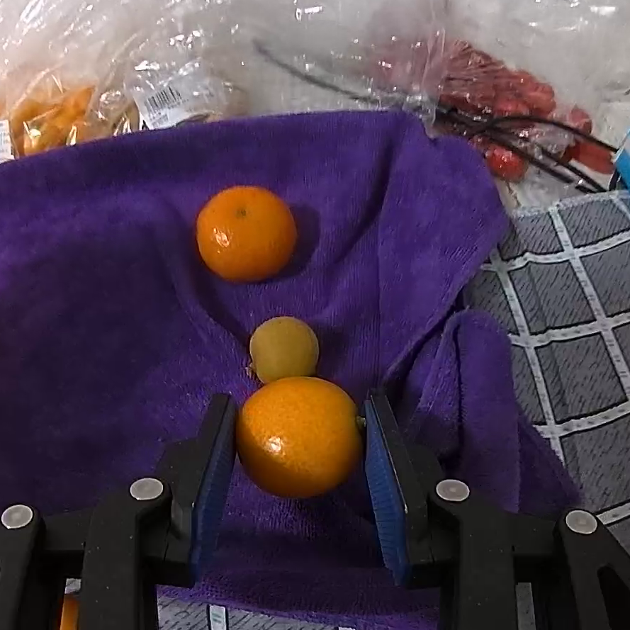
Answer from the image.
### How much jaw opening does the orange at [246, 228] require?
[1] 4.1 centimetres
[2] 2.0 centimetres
1

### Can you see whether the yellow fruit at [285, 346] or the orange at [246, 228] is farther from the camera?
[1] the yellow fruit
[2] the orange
2

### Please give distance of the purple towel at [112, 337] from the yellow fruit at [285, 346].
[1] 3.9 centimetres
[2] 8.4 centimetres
2

